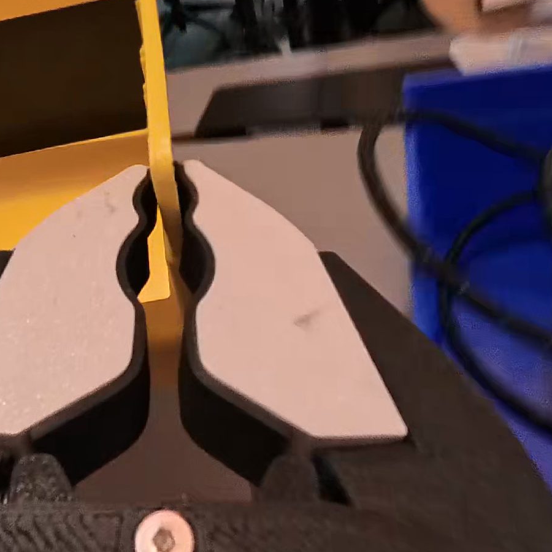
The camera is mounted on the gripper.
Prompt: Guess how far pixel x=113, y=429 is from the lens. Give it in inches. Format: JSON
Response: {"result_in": 2.9}

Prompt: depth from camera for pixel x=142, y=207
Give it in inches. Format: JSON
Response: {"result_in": 4.2}

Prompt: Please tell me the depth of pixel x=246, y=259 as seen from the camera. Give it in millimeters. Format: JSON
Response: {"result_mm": 95}

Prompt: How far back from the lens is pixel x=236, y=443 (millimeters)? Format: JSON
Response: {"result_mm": 76}

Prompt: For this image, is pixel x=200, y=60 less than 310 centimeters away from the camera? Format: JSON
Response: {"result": true}

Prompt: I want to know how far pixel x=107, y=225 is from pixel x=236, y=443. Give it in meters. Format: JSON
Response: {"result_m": 0.048}

